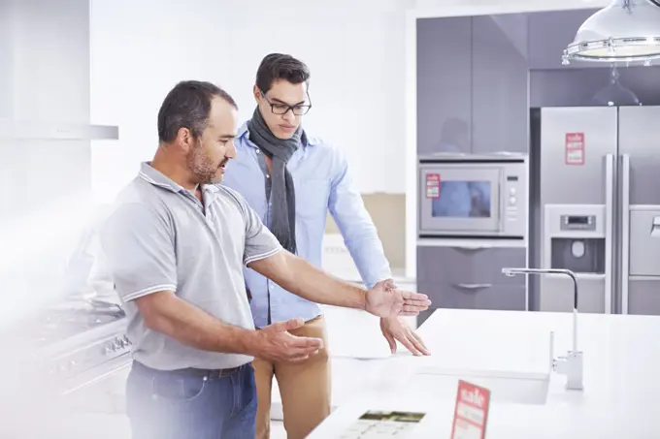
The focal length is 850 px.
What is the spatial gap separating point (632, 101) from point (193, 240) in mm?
2919

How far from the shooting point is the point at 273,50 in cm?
474

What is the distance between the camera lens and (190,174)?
2146mm

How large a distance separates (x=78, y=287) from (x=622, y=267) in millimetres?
2594

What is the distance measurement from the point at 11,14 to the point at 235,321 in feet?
5.03

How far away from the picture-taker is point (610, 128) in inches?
165

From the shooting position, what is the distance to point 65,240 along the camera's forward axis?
3.46 meters

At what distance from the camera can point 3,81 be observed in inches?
112

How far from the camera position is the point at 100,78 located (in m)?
3.27

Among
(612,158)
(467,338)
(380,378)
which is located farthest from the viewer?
(612,158)

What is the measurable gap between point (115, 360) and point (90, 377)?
0.16 meters

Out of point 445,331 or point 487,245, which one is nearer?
point 445,331

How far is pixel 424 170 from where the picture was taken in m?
4.47

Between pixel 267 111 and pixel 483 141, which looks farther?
pixel 483 141

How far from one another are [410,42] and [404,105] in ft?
1.12

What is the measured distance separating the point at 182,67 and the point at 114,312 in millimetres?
1440

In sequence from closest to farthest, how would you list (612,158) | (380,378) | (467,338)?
(380,378), (467,338), (612,158)

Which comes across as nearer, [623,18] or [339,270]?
[623,18]

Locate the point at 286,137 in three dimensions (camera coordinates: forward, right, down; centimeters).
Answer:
(256, -13, -25)

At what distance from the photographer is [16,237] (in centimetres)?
306

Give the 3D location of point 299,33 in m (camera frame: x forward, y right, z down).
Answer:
(4.68, -0.17, -1.02)

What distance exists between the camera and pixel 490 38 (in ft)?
14.3

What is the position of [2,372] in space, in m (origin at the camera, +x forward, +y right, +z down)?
(2.79, -1.07, 0.50)
